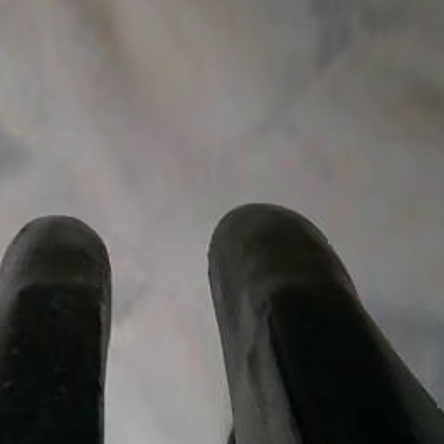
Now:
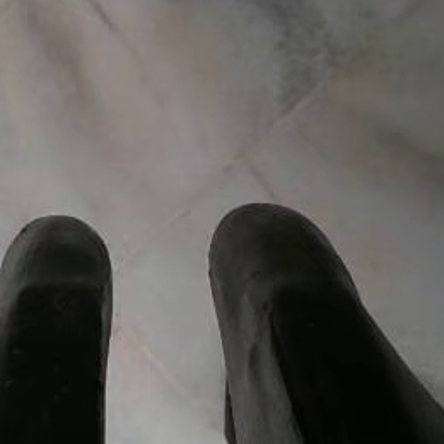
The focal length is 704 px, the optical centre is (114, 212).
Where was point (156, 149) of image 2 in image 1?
[191, 109]
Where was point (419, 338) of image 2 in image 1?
out of view
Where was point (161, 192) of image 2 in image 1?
[196, 151]
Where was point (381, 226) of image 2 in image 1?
[418, 183]
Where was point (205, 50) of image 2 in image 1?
[240, 12]
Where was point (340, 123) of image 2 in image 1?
[375, 82]
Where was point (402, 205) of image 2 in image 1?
[438, 163]
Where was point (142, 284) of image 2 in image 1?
[178, 242]
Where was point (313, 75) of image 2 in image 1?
[348, 35]
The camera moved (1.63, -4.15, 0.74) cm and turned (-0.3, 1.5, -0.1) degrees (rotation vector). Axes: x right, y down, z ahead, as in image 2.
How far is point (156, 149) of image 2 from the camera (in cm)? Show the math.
Same point in image 1: (191, 109)
Lens distortion: small
Corrected for the turn = (191, 109) rotated by (0.3, -1.5, 0.1) degrees = (173, 106)
Parallax in y = 106 - 149 = -43 px
Pixels from centre = 106 - 212 = -106 px
Depth = (focal length * move down - pixels from centre * move ahead) / parallax = (704 * (-4.15) - (-106) * 0.74) / (-43) = (-2921.6 - (-78.44)) / (-43) = -2843.16 / (-43) = 66.1 cm
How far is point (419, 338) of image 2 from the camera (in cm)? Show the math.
Same point in image 1: out of view, so can't triangulate
Depth by eye ~ 62.9 cm
